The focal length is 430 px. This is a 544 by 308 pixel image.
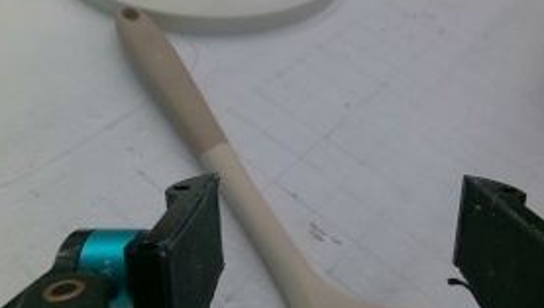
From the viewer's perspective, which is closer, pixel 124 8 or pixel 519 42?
pixel 124 8

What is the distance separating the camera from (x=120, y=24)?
9.60 inches

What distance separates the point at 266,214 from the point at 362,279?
0.161 feet

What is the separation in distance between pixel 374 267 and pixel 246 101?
112 millimetres

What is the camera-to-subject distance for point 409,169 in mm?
212

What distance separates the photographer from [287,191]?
7.83 inches

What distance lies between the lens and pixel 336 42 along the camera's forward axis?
27.6cm

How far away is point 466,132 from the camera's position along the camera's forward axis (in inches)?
9.16

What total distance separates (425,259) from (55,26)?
0.796 feet

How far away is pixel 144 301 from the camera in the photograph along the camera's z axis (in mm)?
71

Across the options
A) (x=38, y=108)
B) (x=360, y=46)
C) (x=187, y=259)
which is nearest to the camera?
(x=187, y=259)

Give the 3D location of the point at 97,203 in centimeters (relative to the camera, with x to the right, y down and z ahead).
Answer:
(-7.5, 2.2, 18.8)

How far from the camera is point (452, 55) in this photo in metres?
0.277

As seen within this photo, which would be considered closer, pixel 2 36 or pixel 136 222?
pixel 136 222

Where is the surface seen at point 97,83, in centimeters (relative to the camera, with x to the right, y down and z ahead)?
(-9.2, -3.7, 23.6)

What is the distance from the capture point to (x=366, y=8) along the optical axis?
304mm

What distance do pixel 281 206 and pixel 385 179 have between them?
0.055 m

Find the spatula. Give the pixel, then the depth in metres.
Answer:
[270,234], 0.178 metres
